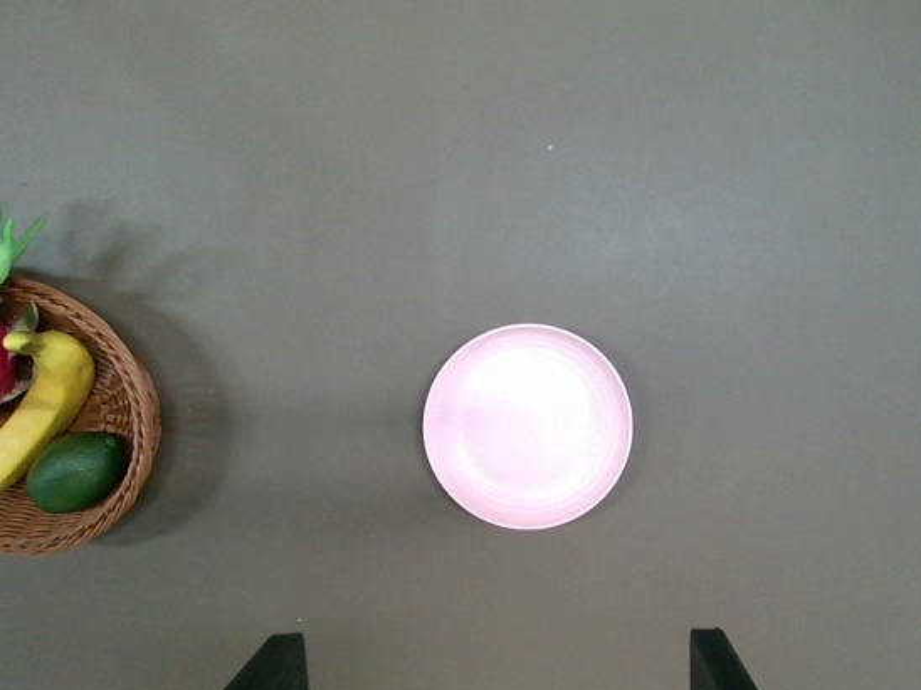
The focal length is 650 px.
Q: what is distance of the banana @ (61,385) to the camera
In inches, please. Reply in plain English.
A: The banana @ (61,385) appears at a camera distance of 21.9 in.
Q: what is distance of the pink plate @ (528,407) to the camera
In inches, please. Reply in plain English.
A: The pink plate @ (528,407) appears at a camera distance of 24.6 in.
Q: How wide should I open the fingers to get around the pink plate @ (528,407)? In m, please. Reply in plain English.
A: The pink plate @ (528,407) has a width of 0.195 m.
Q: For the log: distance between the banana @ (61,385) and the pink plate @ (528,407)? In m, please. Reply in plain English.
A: The pink plate @ (528,407) lies at a distance from the banana @ (61,385) of about 0.408 m.
